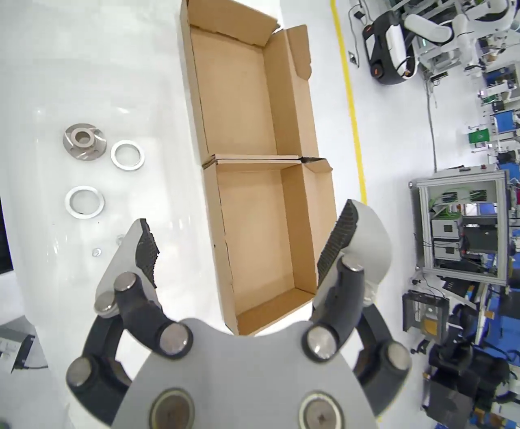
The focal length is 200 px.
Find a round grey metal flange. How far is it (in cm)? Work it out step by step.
Position in the image: (85, 143)
Endpoints: (84, 123), (84, 160)
Apparent size = 160 - 123 = 37 px
Physical size ≈ 5.5 cm
Distance = focal length * physical size / apparent size = 200 * 5.5 / 37 = 29.7 cm
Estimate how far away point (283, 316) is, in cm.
39.2
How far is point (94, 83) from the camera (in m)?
0.304
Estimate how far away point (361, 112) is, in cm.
190.5
